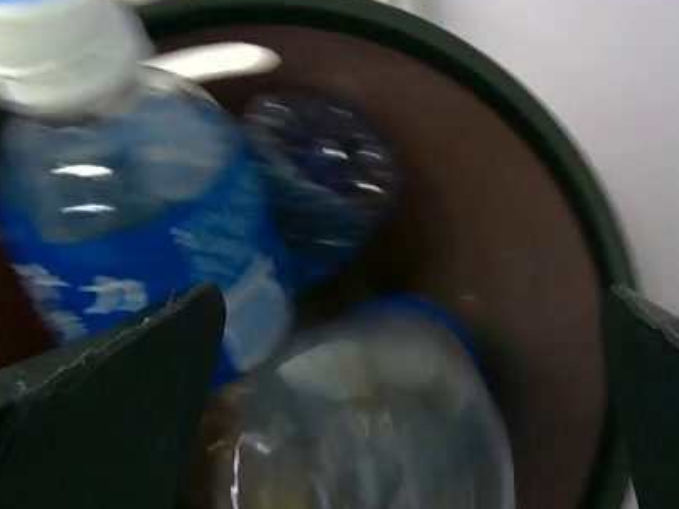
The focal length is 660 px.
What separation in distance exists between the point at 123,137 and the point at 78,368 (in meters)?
0.069

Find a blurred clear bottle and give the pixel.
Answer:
(369, 482)

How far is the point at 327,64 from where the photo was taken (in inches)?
8.14

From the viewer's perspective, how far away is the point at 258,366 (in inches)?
7.80

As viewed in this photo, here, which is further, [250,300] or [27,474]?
[250,300]

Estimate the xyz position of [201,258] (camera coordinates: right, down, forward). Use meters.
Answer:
(-0.033, 0.001, 0.167)

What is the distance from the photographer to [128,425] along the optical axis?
115 mm

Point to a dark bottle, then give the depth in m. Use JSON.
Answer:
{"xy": [322, 167], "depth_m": 0.221}

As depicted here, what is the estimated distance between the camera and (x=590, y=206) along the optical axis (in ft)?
0.598

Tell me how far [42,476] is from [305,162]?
5.60 inches

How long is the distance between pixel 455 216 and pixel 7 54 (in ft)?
0.483

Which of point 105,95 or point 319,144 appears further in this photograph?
point 319,144

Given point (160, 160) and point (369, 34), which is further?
point (369, 34)

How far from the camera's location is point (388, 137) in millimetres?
229

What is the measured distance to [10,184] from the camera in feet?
0.527

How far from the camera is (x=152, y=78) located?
165 mm

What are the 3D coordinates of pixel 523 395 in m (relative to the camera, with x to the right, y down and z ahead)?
(0.059, 0.045, 0.209)

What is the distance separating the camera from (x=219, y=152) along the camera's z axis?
0.560 ft

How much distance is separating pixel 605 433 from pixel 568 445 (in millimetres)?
14
